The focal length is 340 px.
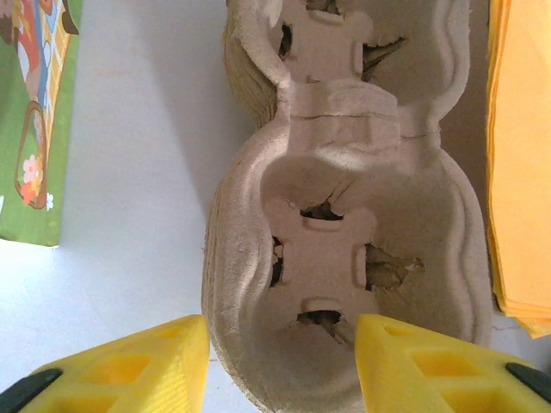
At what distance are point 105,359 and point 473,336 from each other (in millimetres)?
122

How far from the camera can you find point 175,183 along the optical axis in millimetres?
181

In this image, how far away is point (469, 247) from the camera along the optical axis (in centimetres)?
13.1

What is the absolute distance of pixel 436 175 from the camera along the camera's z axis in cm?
14.0

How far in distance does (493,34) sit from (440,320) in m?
0.161

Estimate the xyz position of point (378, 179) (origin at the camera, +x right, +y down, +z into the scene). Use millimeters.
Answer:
(44, -11, 145)

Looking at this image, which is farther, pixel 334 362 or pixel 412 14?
pixel 412 14

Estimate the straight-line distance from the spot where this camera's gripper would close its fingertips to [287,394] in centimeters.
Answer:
2.4

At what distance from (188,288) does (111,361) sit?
10.7 cm

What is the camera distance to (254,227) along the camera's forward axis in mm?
109

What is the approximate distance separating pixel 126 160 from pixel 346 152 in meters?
0.114

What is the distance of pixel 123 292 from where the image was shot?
0.166 m

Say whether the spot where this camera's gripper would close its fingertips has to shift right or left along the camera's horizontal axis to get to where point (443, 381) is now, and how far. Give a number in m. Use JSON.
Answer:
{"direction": "right", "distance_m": 0.028}

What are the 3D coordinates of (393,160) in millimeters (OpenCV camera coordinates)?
(47, -18, 136)

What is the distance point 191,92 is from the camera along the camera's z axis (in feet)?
0.629

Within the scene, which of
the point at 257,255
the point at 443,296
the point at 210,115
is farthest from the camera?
the point at 210,115

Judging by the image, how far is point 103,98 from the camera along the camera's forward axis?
0.581ft

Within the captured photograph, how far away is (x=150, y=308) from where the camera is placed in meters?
0.168

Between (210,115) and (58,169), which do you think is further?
(210,115)

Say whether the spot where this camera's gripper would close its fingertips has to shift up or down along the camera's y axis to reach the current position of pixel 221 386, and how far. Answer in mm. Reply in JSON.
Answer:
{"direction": "down", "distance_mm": 58}

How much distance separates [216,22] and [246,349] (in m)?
0.187

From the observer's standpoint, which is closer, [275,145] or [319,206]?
[275,145]

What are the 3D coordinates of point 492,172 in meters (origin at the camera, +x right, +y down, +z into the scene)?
(0.111, -0.017, 0.171)

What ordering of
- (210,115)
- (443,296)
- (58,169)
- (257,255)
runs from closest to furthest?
(257,255) → (443,296) → (58,169) → (210,115)

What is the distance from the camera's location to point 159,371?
63mm

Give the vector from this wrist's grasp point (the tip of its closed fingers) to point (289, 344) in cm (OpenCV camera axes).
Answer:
(0.4, 1.7, 3.3)

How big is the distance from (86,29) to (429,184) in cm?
19.1
